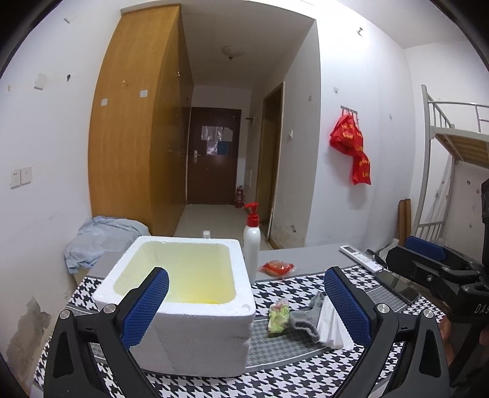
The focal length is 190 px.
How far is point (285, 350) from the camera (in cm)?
26.2
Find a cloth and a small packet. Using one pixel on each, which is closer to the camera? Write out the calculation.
Cloth: at (101, 235), depth ≈ 103.5 cm
Small packet: at (275, 268), depth ≈ 48.9 cm
Depths: 48.9 < 103.5
Closer: small packet
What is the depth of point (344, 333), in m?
0.28
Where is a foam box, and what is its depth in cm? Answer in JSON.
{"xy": [199, 332], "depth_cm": 16.2}
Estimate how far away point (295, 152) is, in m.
1.74
